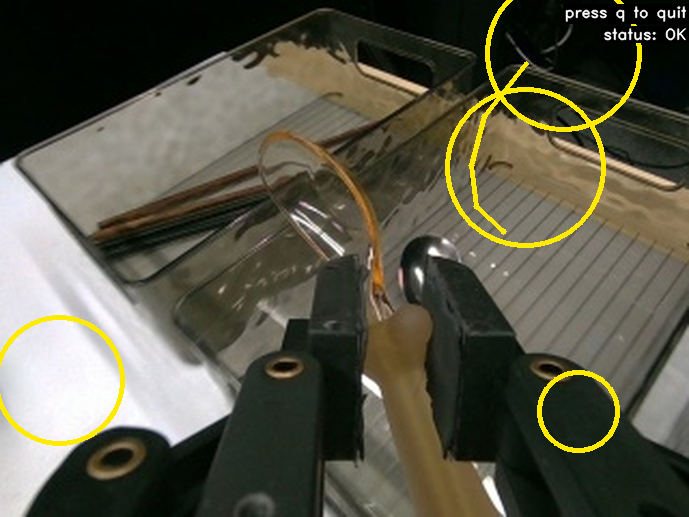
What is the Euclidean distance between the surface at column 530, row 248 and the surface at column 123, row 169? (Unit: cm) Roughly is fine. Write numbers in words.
twenty-eight centimetres

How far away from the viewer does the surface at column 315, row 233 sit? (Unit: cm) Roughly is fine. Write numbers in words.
twenty-six centimetres

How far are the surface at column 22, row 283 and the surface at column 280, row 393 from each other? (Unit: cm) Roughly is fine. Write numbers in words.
thirty-three centimetres

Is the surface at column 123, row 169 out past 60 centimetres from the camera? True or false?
false

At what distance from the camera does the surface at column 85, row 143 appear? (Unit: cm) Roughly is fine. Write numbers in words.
thirty-one centimetres

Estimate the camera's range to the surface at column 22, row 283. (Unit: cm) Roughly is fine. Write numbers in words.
thirty-two centimetres

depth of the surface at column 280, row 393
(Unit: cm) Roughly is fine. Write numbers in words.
six centimetres

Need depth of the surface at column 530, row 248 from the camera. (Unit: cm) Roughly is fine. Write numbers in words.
twenty-nine centimetres

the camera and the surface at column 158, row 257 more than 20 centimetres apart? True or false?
true

